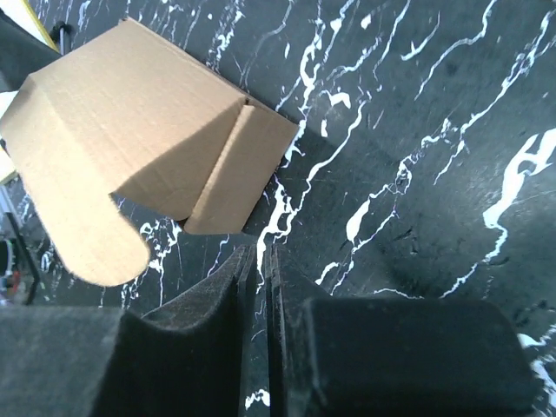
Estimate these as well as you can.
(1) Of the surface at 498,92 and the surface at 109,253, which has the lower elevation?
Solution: The surface at 498,92.
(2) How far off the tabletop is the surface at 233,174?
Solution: 3.9 cm.
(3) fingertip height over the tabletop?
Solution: 7.6 cm.
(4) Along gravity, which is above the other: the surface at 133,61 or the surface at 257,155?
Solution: The surface at 133,61.
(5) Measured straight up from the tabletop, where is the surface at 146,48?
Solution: 6.0 cm.
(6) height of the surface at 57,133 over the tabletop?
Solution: 10.8 cm.
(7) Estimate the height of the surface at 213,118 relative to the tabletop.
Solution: 6.6 cm.
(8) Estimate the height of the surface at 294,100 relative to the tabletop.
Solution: 0.0 cm.
